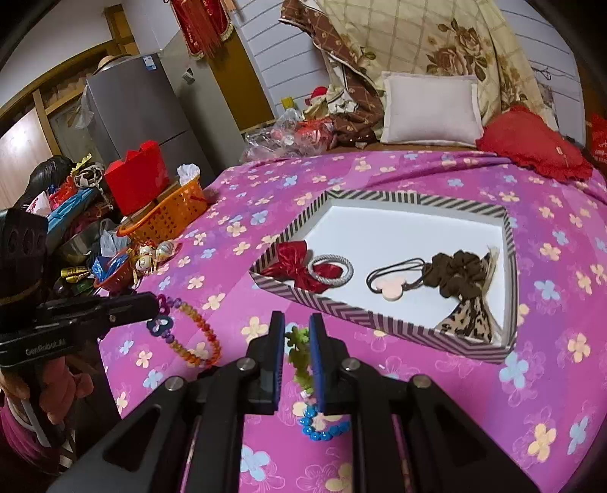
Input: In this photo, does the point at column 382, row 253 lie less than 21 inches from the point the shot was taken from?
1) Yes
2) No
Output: 1
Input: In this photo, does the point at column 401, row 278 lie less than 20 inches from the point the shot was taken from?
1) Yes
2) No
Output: 1
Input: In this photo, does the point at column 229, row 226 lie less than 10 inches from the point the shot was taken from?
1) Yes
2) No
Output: 2
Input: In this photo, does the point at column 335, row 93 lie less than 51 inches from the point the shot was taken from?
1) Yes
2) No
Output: 1
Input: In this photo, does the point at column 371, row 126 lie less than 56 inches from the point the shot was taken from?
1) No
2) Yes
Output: 2
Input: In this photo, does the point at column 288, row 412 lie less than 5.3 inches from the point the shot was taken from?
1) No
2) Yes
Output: 1
